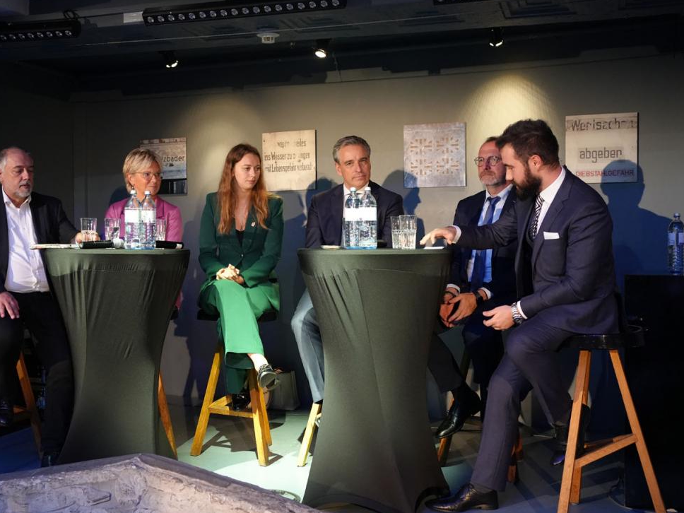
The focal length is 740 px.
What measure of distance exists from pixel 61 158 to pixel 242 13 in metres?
2.60

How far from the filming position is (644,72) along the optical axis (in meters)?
4.73

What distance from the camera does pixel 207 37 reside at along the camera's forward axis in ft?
14.8

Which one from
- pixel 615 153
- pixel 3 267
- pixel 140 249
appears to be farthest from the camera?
pixel 615 153

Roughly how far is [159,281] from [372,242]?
96cm

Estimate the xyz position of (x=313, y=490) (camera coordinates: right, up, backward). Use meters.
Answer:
(-0.12, -0.98, -3.11)

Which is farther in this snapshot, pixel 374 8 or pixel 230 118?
pixel 230 118

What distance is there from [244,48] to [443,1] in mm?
2027

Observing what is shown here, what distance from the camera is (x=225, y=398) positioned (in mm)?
4233

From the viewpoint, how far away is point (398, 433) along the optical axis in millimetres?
3030

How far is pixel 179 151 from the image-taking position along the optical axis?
5722 millimetres

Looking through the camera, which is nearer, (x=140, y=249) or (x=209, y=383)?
(x=140, y=249)

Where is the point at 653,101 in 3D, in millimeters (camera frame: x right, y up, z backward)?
(1949, 972, -4720)

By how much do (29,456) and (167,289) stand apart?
4.94 feet

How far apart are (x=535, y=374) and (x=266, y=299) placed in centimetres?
166

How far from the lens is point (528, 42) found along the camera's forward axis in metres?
4.92

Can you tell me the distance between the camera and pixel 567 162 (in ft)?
15.9

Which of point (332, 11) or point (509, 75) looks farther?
point (509, 75)

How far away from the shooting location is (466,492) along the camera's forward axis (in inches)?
125

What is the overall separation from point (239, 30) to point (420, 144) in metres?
1.51

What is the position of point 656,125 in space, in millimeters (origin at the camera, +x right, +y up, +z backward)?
(1961, 821, -4719)

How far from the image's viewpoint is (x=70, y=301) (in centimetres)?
318

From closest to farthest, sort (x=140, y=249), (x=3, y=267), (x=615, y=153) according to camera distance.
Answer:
(x=140, y=249)
(x=3, y=267)
(x=615, y=153)
